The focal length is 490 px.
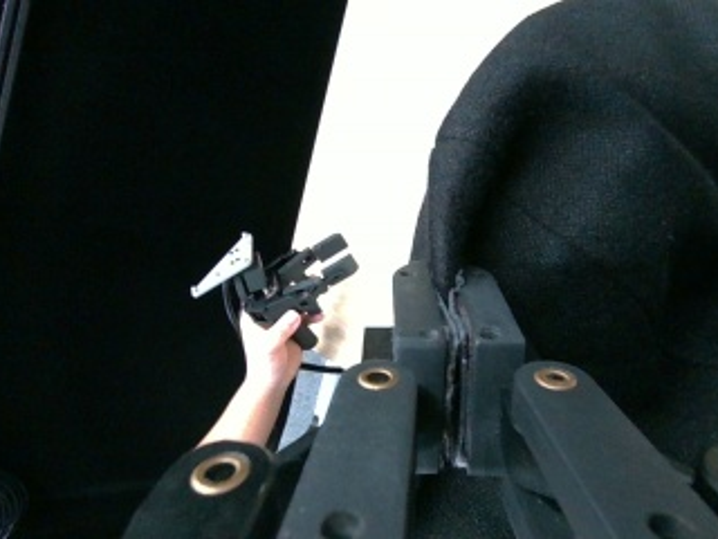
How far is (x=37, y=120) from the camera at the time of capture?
43.06 inches

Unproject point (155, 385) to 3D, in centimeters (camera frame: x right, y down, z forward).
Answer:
(-55.4, 31.8, 138.1)

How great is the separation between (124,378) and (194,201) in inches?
19.79

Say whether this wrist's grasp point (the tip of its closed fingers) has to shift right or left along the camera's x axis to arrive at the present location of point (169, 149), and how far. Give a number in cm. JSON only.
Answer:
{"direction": "left", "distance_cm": 48.7}

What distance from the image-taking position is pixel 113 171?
1.197m

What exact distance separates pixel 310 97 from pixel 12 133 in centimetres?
71.2

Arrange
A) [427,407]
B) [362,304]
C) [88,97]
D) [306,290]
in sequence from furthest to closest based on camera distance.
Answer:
[88,97] → [362,304] → [306,290] → [427,407]

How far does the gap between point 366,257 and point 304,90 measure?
92.6 cm

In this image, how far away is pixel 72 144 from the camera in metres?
1.141

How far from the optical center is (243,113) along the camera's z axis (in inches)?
52.37

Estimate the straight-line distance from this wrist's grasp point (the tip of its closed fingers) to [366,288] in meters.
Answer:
0.518

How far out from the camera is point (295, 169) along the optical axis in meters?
1.437

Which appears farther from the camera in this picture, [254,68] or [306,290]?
[254,68]

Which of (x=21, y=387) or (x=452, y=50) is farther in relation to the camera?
(x=21, y=387)

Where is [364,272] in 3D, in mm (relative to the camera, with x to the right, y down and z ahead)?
(9, 4, 636)

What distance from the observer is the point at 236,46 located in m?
1.287

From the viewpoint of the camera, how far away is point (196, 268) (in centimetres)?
135.4

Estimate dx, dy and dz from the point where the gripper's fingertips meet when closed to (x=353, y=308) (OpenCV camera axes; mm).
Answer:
(-24, 45, 536)

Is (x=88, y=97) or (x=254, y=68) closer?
(x=88, y=97)

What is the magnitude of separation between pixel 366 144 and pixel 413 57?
0.129 meters

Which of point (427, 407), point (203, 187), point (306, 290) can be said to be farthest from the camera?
point (203, 187)

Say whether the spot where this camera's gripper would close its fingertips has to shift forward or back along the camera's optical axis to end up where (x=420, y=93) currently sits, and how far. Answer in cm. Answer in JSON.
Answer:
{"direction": "forward", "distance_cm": 48.2}

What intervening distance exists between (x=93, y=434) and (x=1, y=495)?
0.211 metres

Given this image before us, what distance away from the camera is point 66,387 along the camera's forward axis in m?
1.262

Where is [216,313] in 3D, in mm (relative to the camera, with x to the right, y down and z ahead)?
(-399, 124, 1413)

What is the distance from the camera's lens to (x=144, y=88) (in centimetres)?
119.5

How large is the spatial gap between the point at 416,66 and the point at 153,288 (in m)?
0.975
